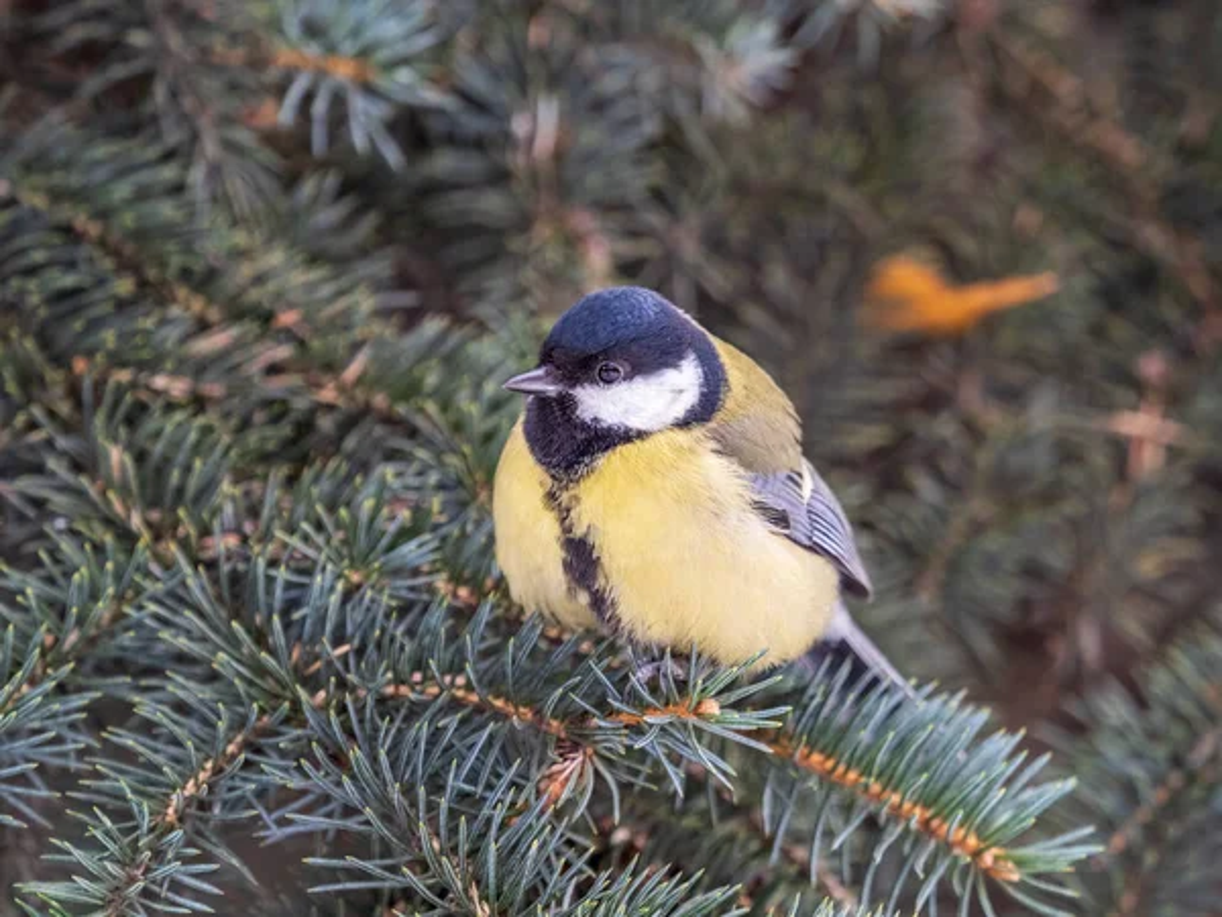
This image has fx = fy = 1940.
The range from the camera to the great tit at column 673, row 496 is 12.6 inches.
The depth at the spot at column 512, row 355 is 13.8 inches.
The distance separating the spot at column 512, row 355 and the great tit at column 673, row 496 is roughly 1.9 inches.
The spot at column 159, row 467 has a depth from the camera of 12.3 inches.
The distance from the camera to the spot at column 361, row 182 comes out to 14.8 inches.
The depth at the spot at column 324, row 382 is 13.0 inches.
